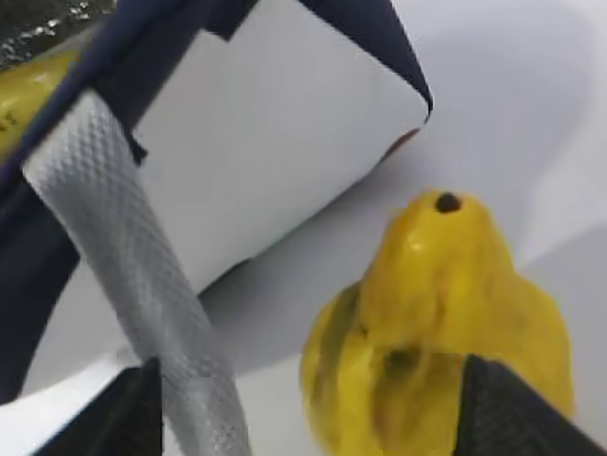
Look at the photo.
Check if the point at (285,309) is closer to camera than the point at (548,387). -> No
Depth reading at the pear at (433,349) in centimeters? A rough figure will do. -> 17 cm
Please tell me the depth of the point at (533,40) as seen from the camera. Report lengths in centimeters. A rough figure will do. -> 36 cm
